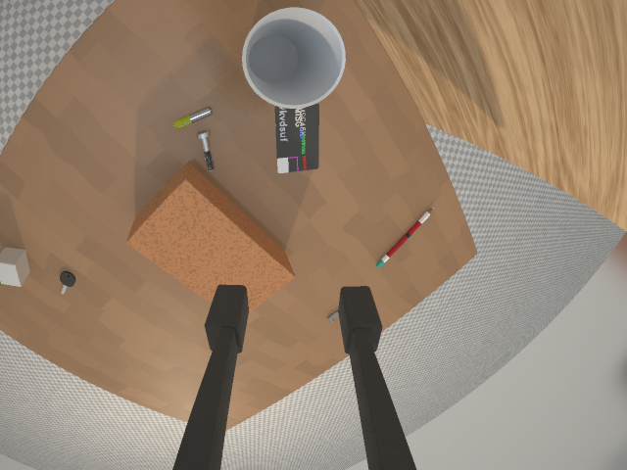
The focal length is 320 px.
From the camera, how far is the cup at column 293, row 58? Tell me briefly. 31.8 cm, roughly.
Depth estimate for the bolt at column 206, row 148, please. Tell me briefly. It's about 33.5 cm away.
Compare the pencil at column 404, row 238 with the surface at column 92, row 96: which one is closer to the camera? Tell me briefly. The surface at column 92, row 96.
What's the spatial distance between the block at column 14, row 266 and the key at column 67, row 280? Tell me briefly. It's about 8.7 cm.
